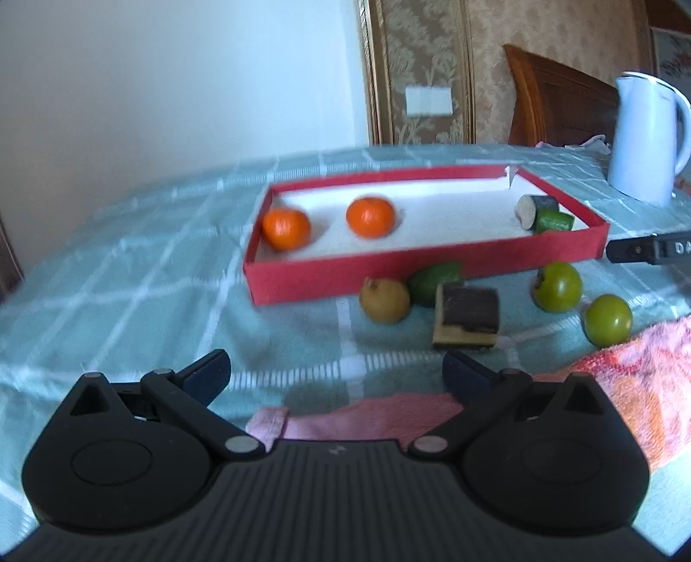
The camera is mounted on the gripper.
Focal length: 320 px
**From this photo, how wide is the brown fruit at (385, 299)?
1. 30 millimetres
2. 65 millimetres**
1. 30 millimetres

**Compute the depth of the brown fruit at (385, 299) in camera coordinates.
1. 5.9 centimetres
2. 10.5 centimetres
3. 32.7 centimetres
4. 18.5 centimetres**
4. 18.5 centimetres

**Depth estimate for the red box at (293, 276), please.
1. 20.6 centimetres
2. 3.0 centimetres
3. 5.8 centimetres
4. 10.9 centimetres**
1. 20.6 centimetres

